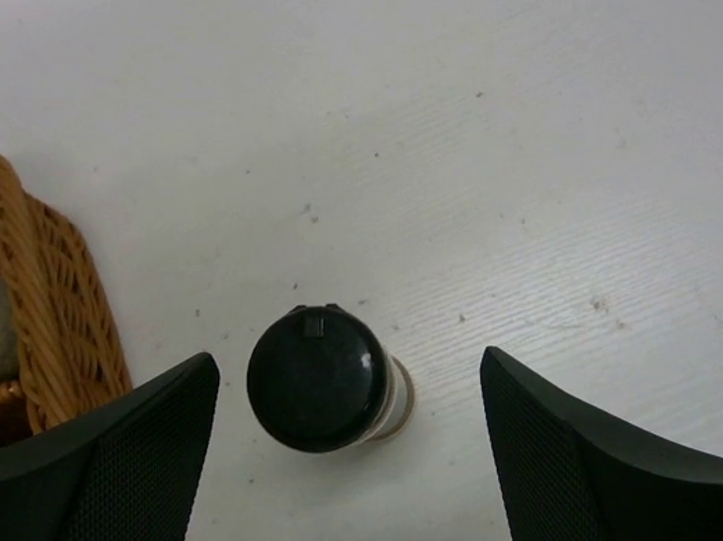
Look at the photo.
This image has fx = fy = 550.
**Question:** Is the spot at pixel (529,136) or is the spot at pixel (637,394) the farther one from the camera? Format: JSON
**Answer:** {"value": "spot at pixel (529,136)"}

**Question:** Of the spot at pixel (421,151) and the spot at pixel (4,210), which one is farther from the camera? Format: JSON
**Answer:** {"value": "spot at pixel (421,151)"}

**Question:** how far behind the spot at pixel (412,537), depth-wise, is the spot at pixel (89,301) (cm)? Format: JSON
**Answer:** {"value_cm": 4.0}

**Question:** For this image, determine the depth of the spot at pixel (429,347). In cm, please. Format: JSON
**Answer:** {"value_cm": 25.3}

